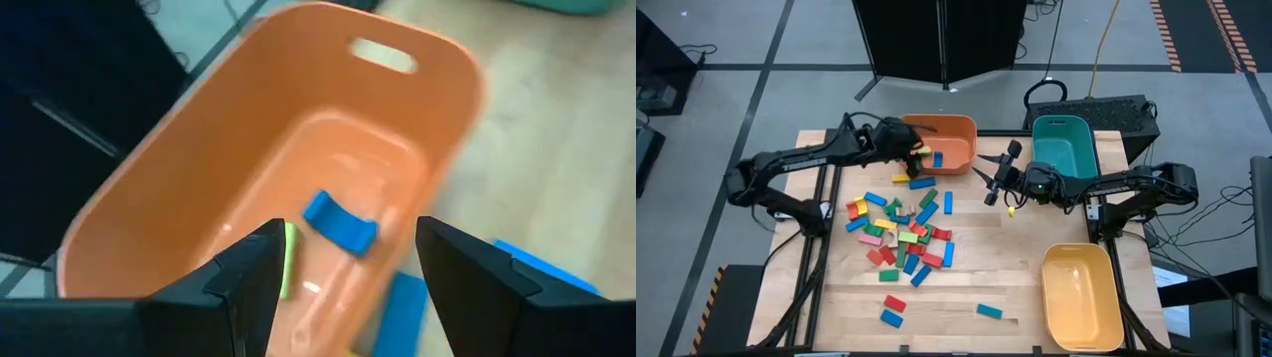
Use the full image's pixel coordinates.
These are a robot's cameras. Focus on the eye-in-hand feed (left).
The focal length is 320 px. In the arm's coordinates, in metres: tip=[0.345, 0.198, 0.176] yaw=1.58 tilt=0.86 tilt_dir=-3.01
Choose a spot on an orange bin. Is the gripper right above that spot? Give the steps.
Orange bin: at (298, 139)
Going straight down, the gripper lands at: (365, 309)
Error right in the picture: about -0.060 m
Error up in the picture: about 0.173 m
Picture right, in the arm's axes = (cos(yaw), sin(yaw)) = (cos(1.58), sin(1.58)) = (-0.009, 1.000)
Picture up, in the arm's axes = (-sin(yaw), cos(yaw)) = (-1.000, -0.009)
Move = error right * picture right + error up * picture up = -0.060 * (-0.009, 1.000) + 0.173 * (-1.000, -0.009) = (-0.172, -0.062) m
Target = tip + move = (0.345, 0.198) + (-0.172, -0.062) = (0.173, 0.136) m
Length of the move = sqrt((-0.172)^2 + (-0.062)^2) = 0.183 m
Lined up (within 0.02 m)? 0.183 >= 0.02, so no
